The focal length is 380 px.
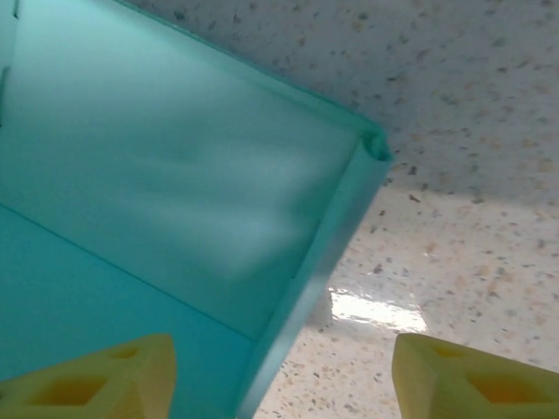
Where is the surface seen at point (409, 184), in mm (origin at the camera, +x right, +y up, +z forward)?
(46, 9, 135)

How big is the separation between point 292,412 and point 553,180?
0.141m

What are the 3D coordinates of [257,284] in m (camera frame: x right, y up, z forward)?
(-0.009, -0.031, 0.157)

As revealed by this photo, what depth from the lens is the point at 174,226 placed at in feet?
0.519

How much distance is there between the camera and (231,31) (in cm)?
13.2

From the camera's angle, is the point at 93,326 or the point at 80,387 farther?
the point at 93,326

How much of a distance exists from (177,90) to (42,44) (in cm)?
5.8

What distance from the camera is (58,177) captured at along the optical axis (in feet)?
0.532

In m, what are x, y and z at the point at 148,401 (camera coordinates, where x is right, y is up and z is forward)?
(-0.026, -0.039, 0.076)

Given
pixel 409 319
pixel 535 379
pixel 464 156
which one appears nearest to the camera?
pixel 535 379

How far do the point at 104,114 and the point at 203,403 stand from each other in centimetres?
11.5

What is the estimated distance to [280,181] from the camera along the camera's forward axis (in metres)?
0.144

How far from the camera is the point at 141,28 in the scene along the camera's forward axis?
138mm

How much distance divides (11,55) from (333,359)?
18.0cm

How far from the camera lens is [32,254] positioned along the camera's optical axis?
0.157 meters

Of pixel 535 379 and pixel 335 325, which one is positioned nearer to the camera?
pixel 535 379

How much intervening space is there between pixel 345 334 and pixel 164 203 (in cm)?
9.1

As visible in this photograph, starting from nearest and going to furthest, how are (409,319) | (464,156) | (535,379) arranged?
1. (535,379)
2. (464,156)
3. (409,319)

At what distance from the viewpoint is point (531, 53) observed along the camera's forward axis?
0.381 ft

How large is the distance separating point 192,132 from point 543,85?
4.66 inches

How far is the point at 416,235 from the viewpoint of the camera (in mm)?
139

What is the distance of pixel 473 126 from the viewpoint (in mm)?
125

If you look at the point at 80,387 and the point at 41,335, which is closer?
the point at 80,387
